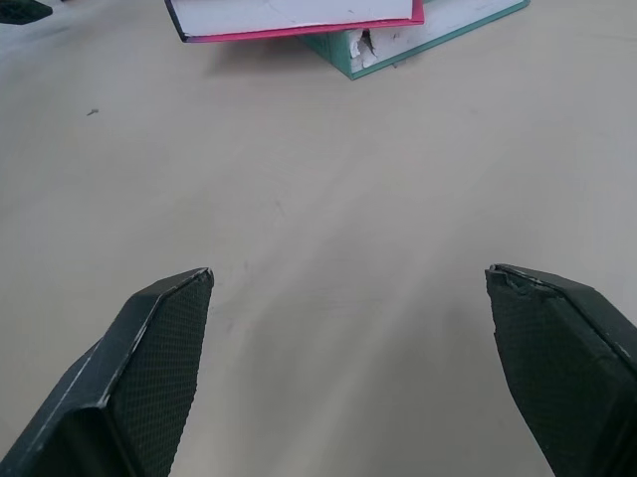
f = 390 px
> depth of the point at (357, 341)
14.1 centimetres.
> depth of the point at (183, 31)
26.4 centimetres.
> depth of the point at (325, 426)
12.2 centimetres.
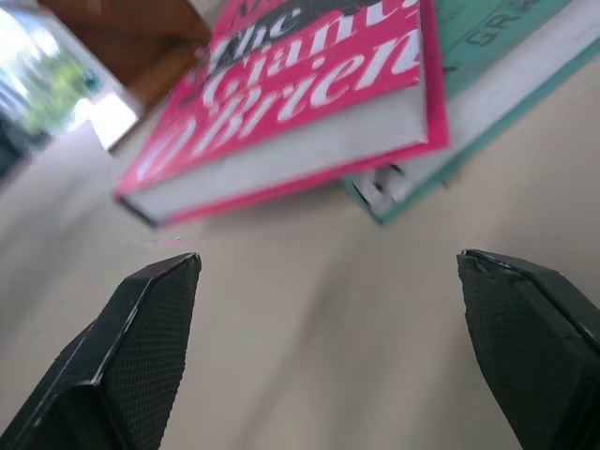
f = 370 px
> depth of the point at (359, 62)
13.8 centimetres.
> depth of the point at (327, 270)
15.8 centimetres.
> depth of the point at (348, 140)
13.8 centimetres.
